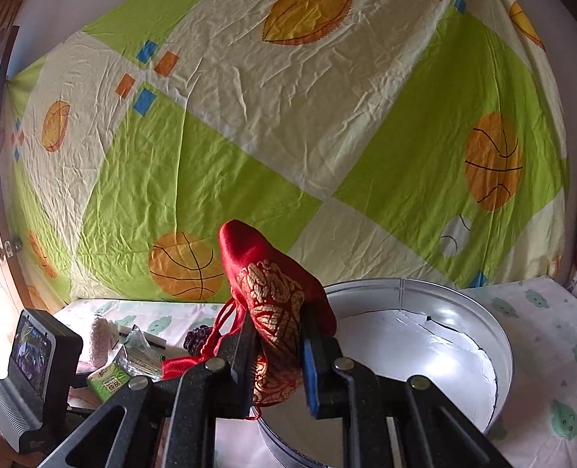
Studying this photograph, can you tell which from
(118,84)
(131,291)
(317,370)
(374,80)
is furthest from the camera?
(131,291)

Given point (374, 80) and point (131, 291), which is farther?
point (131, 291)

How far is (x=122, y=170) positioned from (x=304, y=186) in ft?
1.018

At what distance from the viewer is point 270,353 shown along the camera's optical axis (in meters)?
0.096

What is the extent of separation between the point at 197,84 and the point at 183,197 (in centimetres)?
17.8

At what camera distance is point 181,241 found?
386mm

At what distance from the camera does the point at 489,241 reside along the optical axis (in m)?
0.338

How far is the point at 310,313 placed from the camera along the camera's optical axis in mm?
107

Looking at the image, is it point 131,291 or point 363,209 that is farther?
point 131,291

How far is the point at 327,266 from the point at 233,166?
214 millimetres

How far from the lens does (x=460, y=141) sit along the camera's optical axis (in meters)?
0.308

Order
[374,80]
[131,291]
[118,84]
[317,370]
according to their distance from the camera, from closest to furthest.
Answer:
1. [317,370]
2. [374,80]
3. [118,84]
4. [131,291]

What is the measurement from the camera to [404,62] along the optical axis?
0.271m

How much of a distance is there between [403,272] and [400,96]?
0.903ft

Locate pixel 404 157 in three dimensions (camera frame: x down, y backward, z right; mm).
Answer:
(-114, -333, 172)

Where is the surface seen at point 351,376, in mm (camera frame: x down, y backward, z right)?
(45, -70, 21)

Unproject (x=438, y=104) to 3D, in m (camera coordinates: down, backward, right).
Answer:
(-0.200, -0.296, 0.229)

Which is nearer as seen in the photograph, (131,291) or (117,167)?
(117,167)

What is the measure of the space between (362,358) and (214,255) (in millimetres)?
271

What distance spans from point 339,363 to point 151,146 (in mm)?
399

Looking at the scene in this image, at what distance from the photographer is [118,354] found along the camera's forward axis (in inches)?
9.77

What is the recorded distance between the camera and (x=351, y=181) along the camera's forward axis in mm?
345

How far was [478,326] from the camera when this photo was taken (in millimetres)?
217
